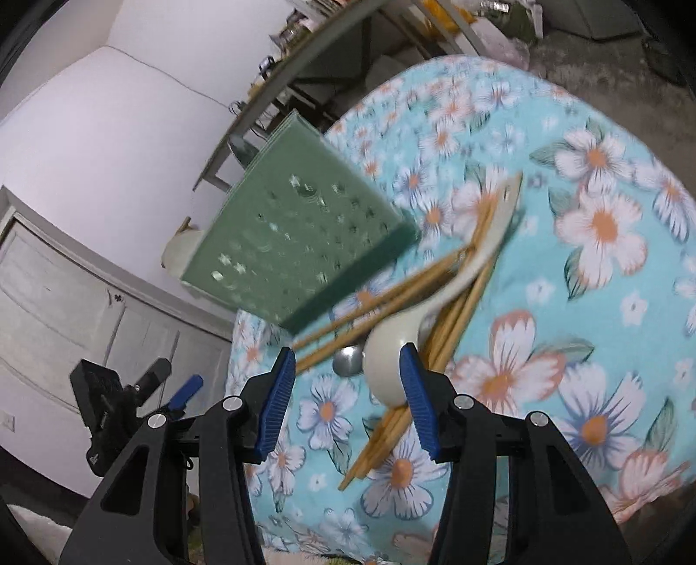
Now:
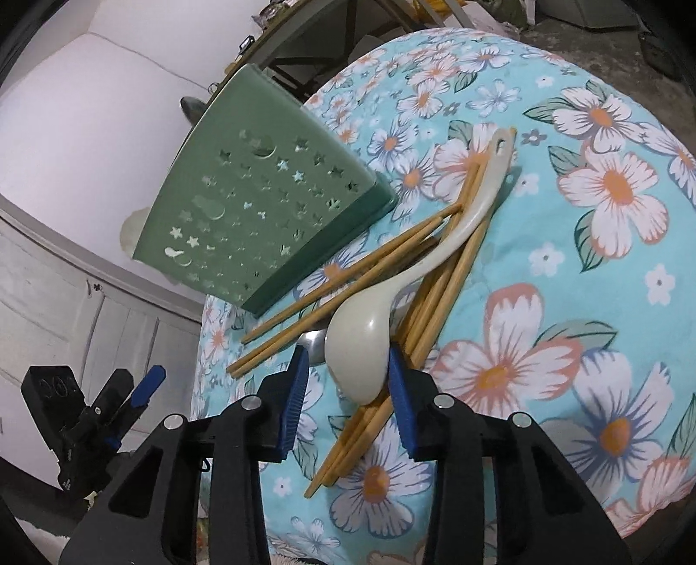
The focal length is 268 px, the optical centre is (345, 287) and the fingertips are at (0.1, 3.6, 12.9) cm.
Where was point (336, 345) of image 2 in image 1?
[371, 359]
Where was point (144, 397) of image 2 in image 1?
[181, 402]
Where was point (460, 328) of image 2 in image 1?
[471, 345]
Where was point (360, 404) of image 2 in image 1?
[390, 407]
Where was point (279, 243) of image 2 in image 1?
[317, 271]
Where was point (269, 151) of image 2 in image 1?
[313, 195]
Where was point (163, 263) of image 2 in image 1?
[208, 284]
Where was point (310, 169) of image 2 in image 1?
[348, 210]
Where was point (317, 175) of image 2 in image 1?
[354, 216]
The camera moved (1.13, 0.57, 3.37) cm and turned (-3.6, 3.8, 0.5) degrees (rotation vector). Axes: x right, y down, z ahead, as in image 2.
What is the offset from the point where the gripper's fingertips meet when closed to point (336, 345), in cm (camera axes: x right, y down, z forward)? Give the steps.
Match in image 1: (371, 359)
Lens distortion: too large to triangulate
Depth by eye ≈ 11.7 cm
Right of the camera = (x - centre x) * depth / focal length = (336 - 345) * 11.7 / 268 = -0.4 cm
Down from the camera = (y - centre y) * depth / focal length = (345 - 287) * 11.7 / 268 = 2.5 cm
From the fingertips = (right, down, depth) - fingertips = (-0.4, 2.5, 11.7) - (0.1, 3.6, 12.9) = (-0.5, -1.1, -1.2) cm
Between the fingers? maybe
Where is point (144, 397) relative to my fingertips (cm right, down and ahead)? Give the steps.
Match in image 1: (181, 402)
Lens distortion: too large to triangulate
Depth by eye ≈ 20.6 cm
Right of the camera ≈ -21.2 cm
Down from the camera ≈ 11.6 cm
From the fingertips = (right, down, depth) - fingertips = (-21.2, 11.6, 20.6) - (0.1, 3.6, 12.9) = (-21.3, 8.0, 7.7) cm
Between the fingers? no
